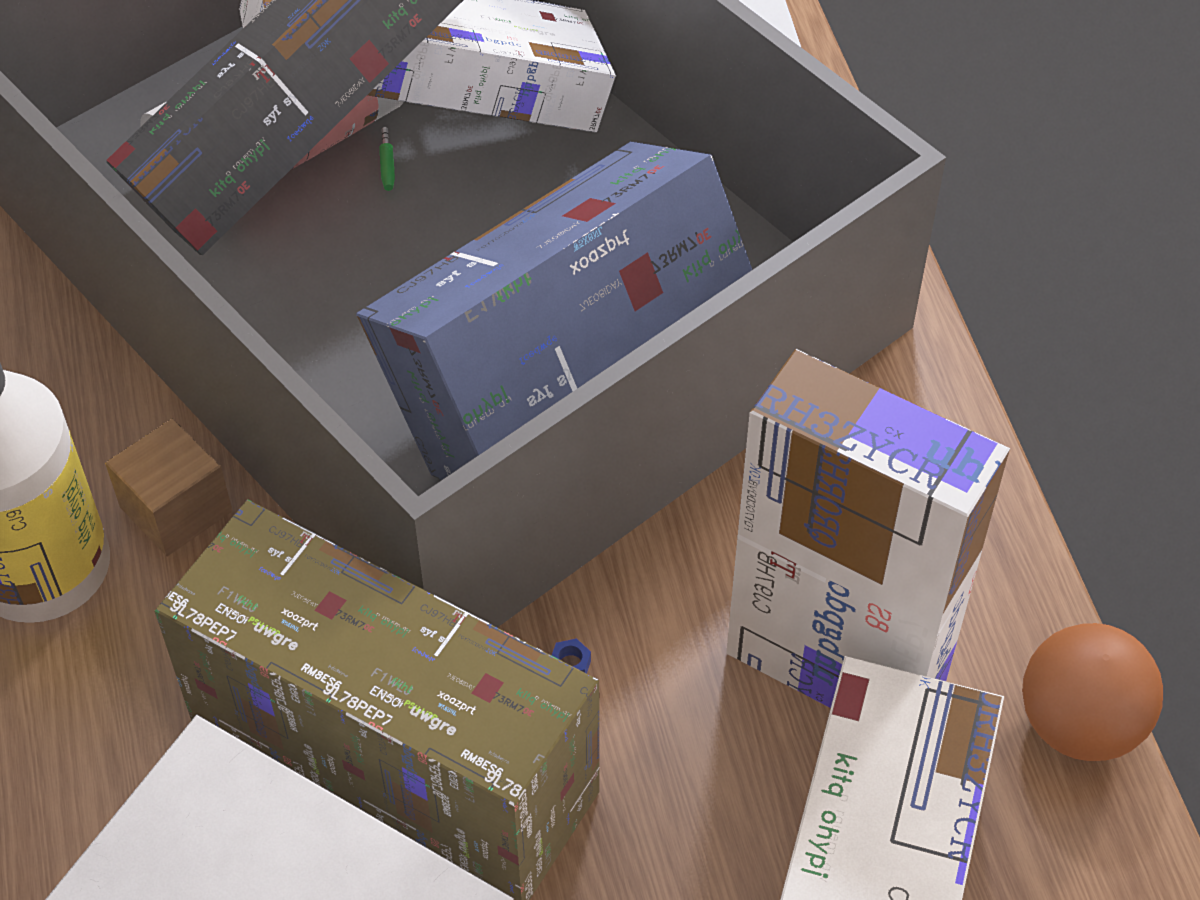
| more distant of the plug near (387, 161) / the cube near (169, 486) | The plug. |
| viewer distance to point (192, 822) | 76.1 cm. |
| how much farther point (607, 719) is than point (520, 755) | 11.8 cm. |
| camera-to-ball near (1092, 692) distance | 83.5 cm. |
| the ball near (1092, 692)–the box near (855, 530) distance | 13.5 cm. |
